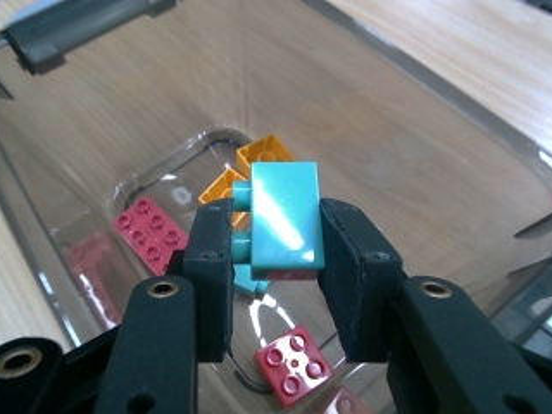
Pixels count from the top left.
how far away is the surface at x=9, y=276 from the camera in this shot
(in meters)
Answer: Approximately 0.244 meters.
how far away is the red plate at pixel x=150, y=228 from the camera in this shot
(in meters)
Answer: Approximately 0.246 meters.
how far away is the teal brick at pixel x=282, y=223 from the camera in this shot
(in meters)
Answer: Approximately 0.105 meters.
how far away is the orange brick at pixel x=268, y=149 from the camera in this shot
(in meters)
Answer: Approximately 0.269 meters.
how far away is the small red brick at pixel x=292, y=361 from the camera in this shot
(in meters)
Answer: Approximately 0.202 meters.
